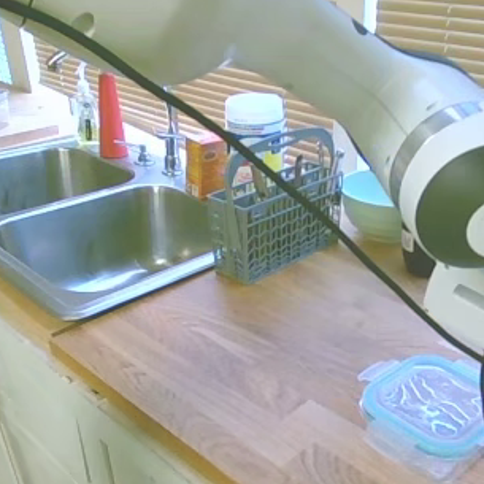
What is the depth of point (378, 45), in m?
0.417
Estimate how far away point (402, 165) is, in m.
0.384
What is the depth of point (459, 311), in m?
0.534
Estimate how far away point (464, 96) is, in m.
0.388
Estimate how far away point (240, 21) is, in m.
0.285
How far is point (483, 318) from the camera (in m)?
0.518
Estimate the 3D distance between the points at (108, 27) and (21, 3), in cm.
3.6
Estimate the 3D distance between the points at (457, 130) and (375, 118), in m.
0.086
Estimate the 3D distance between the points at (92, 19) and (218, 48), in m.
0.058
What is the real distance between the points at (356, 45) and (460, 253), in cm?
15.3
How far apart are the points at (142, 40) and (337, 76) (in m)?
0.180
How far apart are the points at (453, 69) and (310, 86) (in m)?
0.103
